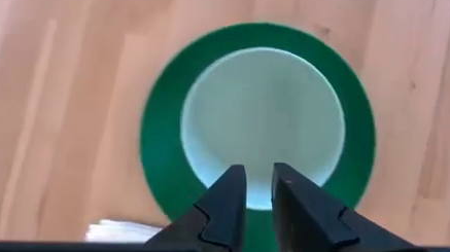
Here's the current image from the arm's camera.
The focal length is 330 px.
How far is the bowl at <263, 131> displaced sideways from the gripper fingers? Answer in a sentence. Compared with the fingertips, the bowl at <263, 131> sits off to the side by 2.8 cm right.
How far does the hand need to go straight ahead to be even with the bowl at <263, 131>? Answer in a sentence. In the gripper's forward direction, the gap from the tips to the bowl at <263, 131> measures 25.6 cm.
